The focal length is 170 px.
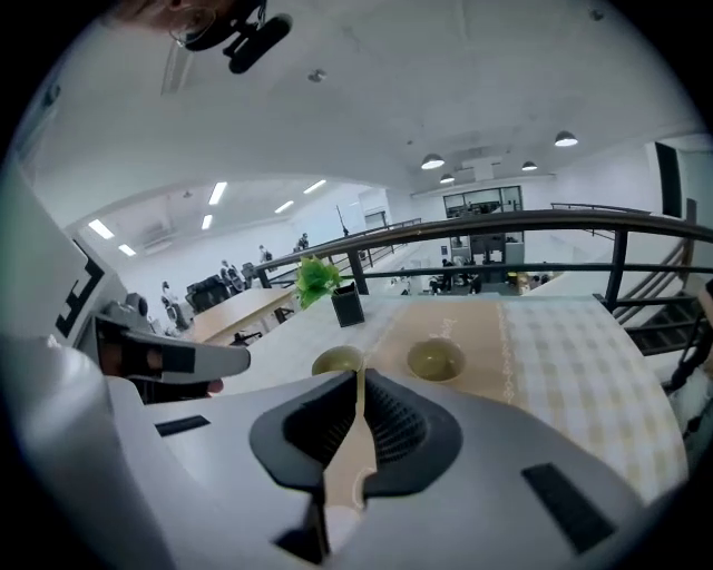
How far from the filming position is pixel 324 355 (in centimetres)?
38.8

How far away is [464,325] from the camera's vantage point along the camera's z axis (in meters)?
0.42

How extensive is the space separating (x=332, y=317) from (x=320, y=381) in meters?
0.60

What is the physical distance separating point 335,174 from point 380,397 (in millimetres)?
3791

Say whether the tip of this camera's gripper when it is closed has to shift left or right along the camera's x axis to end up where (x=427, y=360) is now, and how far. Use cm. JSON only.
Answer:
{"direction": "right", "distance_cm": 15.1}

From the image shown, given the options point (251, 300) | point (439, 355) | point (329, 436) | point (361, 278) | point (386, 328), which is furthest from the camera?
point (251, 300)

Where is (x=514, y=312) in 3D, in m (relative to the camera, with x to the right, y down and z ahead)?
(0.454, 0.077, 0.394)

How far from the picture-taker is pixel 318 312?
0.76m

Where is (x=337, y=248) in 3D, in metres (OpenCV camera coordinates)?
(-0.150, -0.242, 1.062)

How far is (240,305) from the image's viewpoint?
1.35 m

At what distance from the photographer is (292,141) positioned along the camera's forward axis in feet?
6.63

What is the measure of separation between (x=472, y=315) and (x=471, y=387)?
254 millimetres

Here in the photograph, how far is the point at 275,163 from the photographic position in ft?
6.71

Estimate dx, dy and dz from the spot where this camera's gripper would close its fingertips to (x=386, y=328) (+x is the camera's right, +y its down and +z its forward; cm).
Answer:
(8.7, 8.1, 40.9)

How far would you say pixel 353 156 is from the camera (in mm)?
3035

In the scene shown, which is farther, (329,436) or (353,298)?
(353,298)

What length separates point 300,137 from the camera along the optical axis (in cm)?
205.5

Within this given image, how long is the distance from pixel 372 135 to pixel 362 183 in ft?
3.74

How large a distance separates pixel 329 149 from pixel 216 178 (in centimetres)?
196.7

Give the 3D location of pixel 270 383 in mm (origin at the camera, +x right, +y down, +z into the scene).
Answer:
(-247, 266, 392)

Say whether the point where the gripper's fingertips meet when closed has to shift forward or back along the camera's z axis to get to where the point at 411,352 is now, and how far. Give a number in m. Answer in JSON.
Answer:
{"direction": "forward", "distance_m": 0.227}

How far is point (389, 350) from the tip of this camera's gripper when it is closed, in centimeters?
34.6

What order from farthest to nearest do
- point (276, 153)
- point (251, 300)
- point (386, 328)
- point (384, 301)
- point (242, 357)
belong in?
point (276, 153) > point (251, 300) > point (384, 301) > point (386, 328) > point (242, 357)

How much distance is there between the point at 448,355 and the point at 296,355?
427 mm

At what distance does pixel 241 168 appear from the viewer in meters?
1.73

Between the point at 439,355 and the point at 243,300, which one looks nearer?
the point at 439,355

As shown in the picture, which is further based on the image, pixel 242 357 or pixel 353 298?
pixel 353 298
